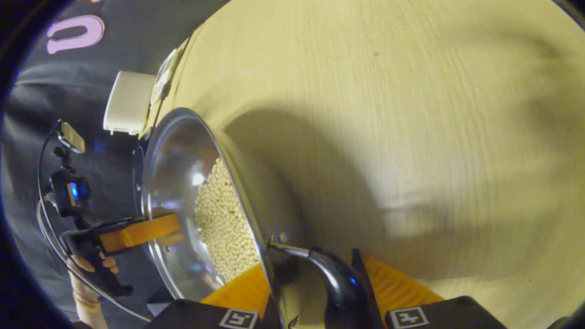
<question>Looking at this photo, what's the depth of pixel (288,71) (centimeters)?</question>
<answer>~19.5 cm.</answer>
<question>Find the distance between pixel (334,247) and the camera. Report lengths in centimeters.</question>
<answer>~15.4 cm.</answer>
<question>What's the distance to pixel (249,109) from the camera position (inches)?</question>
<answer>~9.0 in.</answer>
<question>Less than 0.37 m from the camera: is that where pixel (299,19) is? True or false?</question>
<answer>True.</answer>
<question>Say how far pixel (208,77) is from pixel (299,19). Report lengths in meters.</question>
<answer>~0.188 m.</answer>
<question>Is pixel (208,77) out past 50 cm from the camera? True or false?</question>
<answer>False.</answer>
